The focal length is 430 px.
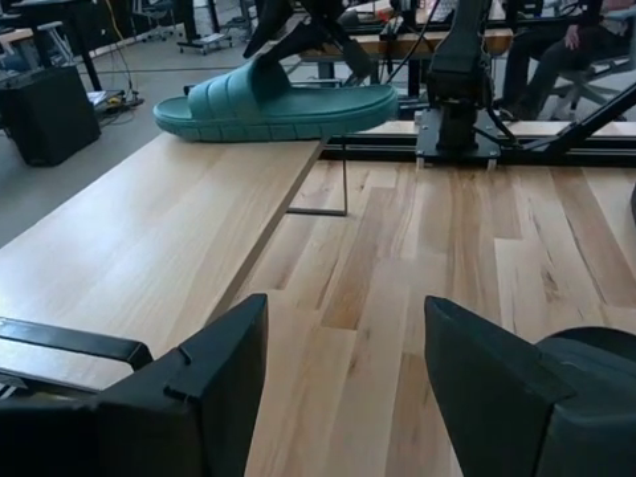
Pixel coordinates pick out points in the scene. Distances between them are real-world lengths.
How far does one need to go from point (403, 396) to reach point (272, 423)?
0.111m

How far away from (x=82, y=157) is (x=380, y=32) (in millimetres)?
2576

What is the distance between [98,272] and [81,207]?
11.1cm

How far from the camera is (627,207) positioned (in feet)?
1.806

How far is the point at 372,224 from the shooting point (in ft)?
1.894

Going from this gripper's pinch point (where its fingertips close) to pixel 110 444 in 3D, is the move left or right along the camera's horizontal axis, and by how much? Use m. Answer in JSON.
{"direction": "left", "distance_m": 0.027}

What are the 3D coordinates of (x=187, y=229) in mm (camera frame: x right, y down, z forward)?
(-101, -7, 332)

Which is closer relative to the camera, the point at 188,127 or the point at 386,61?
the point at 188,127

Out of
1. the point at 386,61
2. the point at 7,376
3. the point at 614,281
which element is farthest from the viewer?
the point at 386,61

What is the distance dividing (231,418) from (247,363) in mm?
11

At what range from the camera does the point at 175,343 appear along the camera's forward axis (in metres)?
0.230

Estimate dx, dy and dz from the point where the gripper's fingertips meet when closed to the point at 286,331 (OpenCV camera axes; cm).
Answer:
(-4.1, 7.4, 32.2)

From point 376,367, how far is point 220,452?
336 millimetres

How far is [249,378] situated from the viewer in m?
0.083

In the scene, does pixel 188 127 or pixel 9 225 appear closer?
pixel 188 127

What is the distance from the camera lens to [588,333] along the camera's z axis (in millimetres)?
357

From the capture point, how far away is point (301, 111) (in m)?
0.437

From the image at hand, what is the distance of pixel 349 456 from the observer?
321 millimetres

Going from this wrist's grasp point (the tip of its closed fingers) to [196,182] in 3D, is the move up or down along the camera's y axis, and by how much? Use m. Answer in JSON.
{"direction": "up", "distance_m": 0.072}

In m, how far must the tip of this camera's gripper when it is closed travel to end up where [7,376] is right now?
0.215

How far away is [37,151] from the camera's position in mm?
3084

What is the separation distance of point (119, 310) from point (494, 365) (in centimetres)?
24.1

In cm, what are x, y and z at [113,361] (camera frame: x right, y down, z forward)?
(-10.7, 6.4, 22.1)

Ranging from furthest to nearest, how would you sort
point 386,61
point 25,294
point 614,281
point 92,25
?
point 92,25 → point 386,61 → point 614,281 → point 25,294

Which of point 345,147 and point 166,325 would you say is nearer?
point 166,325

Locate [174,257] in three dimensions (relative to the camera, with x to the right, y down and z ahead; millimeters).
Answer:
(-102, 14, 302)

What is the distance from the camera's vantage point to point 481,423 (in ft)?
0.251
